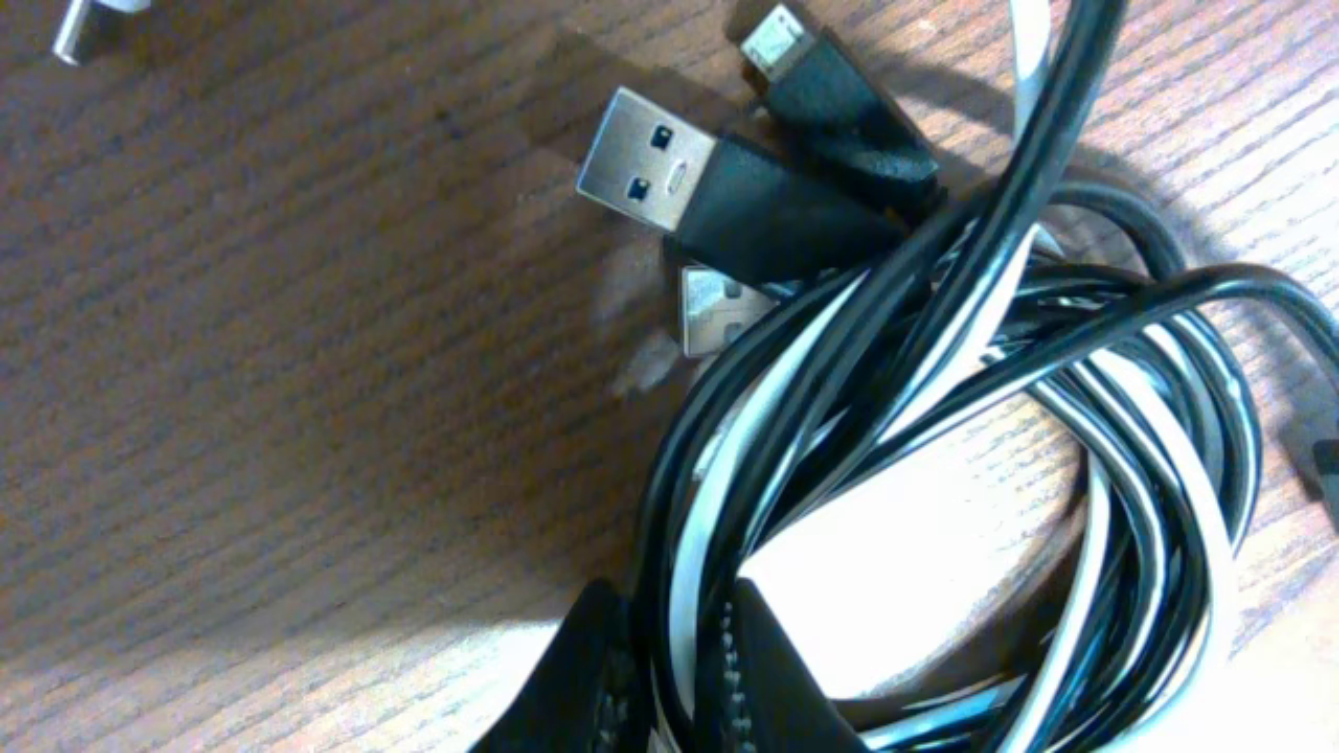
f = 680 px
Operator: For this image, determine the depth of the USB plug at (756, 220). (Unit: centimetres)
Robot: 8.4 cm
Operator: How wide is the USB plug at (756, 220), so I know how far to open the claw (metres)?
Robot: 0.015 m
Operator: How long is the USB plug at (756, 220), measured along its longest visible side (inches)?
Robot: 1.4 in
